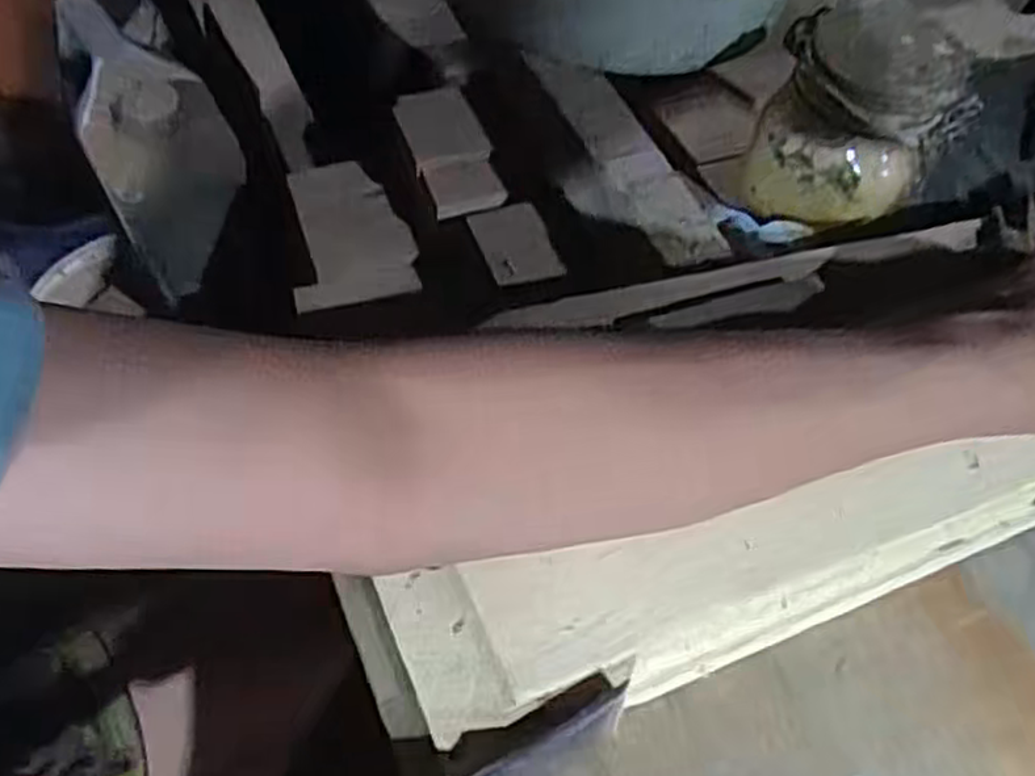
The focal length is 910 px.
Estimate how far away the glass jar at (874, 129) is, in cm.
57.4
